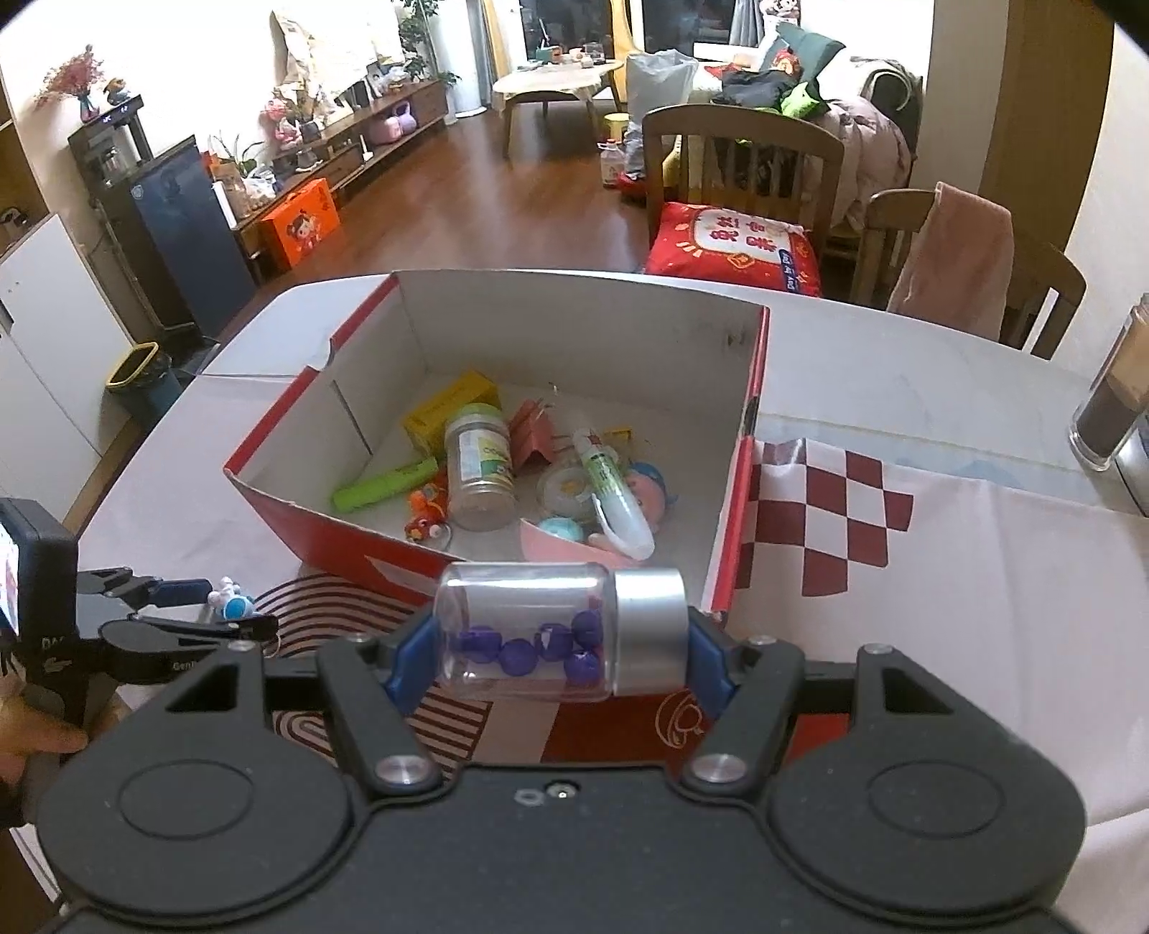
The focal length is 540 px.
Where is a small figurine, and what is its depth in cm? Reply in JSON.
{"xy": [229, 604], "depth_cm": 31.3}
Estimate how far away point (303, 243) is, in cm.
231.9
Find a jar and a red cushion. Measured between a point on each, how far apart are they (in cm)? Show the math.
Jar: at (480, 481), depth ≈ 32.5 cm
Red cushion: at (712, 244), depth ≈ 91.8 cm
Offset in the image plane ≈ 57.1 cm
Depth offset = 91.8 - 32.5 = 59.3 cm
Straight-line distance = √(offset in the image plane² + depth offset²) = √(57.1² + 59.3²) = 82.3 cm
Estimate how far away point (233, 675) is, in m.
0.07
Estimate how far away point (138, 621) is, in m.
0.23
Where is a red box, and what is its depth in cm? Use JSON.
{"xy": [664, 361], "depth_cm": 36.6}
